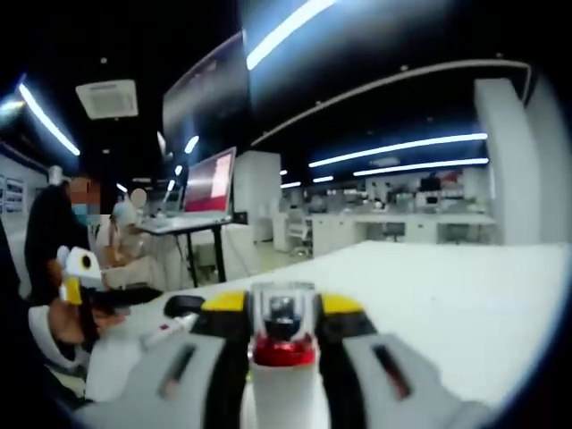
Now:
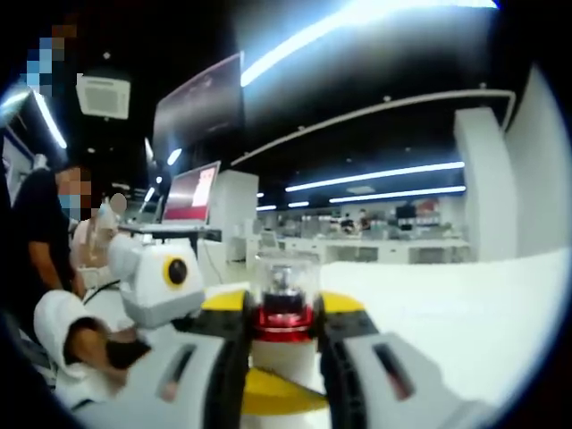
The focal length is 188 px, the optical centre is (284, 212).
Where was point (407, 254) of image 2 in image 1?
[435, 228]
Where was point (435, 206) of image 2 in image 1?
[459, 177]
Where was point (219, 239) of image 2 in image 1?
[245, 221]
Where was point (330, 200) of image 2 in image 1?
[354, 174]
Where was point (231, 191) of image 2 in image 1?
[253, 172]
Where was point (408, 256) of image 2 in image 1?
[436, 231]
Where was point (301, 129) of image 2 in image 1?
[318, 104]
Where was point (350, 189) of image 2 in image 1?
[374, 161]
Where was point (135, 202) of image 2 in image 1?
[158, 193]
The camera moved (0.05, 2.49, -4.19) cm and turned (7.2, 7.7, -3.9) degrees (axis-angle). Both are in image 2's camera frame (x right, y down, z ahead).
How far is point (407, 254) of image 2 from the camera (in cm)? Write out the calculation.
Same point in image 1: (435, 228)
Lens distortion: too large to triangulate
Depth by eye ≈ 186.8 cm
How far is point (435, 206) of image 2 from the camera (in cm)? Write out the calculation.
Same point in image 1: (459, 177)
Lens distortion: too large to triangulate
Depth by eye ≈ 370.1 cm
